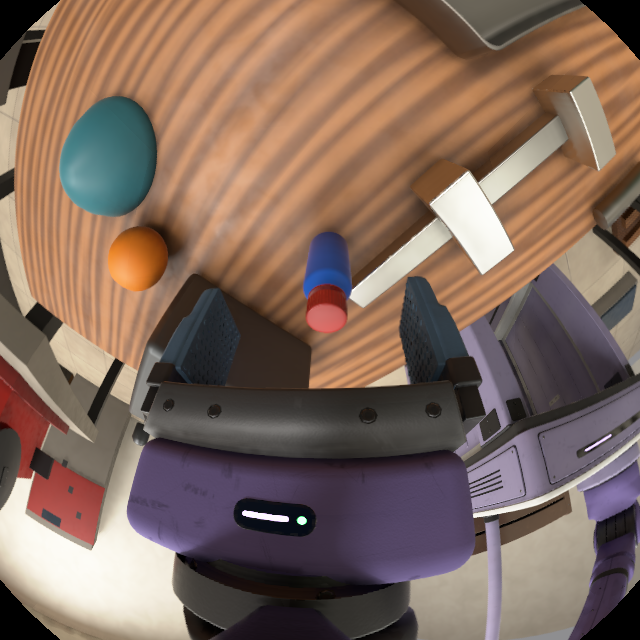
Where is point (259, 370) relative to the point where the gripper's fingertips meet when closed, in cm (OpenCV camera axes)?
(-5.1, 5.1, 8.4)

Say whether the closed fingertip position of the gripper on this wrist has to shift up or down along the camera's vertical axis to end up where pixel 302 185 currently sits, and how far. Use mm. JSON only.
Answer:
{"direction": "up", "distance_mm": 94}

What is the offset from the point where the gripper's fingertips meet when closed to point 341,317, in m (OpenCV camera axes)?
(0.016, 0.004, 0.007)

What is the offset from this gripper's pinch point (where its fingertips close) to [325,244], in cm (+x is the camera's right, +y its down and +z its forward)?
(0.7, -4.8, 4.1)

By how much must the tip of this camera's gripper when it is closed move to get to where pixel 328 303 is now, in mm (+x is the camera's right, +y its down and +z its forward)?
(8, -3, 1)

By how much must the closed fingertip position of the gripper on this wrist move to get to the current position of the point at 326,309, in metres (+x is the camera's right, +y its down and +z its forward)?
(0.007, 0.000, 0.004)

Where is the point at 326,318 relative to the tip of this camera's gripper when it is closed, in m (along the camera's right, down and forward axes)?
(0.007, 0.005, 0.008)

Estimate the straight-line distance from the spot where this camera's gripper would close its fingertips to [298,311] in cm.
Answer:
12.5

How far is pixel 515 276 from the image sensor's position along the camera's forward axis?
20.4 cm

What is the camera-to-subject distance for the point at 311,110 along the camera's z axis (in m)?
0.125

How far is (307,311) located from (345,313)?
0.021 m

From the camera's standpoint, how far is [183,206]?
0.572 feet

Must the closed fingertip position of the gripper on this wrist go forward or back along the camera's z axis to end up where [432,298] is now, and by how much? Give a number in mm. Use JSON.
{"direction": "back", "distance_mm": 32}

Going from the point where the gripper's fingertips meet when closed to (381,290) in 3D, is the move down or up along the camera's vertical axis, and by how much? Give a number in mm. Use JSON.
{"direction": "up", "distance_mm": 20}

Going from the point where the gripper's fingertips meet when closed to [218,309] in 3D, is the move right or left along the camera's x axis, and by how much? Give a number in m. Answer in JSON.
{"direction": "left", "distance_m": 0.049}

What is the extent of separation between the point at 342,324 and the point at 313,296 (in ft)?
0.076

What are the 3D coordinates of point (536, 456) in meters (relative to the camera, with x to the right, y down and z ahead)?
(0.331, 0.208, 0.234)

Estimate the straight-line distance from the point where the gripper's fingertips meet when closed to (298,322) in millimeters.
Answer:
136

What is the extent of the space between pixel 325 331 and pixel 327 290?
2.5 cm

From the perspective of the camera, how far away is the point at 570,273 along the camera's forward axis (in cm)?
91.0
